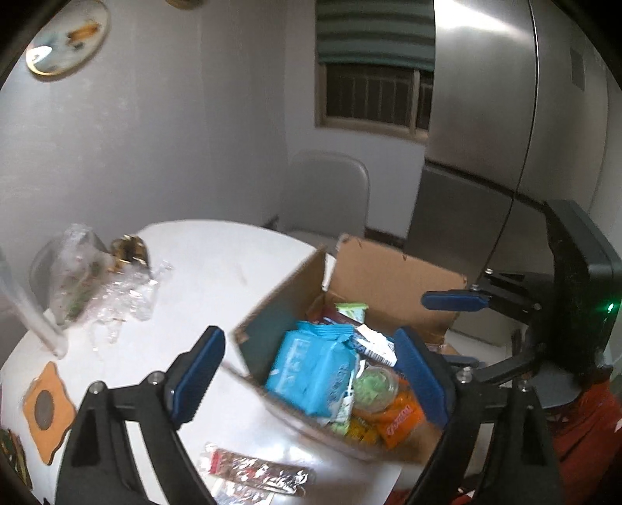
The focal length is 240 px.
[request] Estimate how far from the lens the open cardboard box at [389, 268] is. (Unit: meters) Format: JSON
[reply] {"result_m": 0.250}
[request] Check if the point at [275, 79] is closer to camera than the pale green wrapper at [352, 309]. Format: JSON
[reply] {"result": false}
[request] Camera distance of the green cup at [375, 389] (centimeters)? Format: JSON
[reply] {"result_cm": 18.7}
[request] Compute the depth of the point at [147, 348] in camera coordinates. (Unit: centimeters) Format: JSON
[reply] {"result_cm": 32.6}
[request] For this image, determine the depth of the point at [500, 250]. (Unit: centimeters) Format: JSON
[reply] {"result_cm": 80.6}
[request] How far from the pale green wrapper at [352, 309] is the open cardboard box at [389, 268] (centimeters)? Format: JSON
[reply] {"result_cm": 6.0}
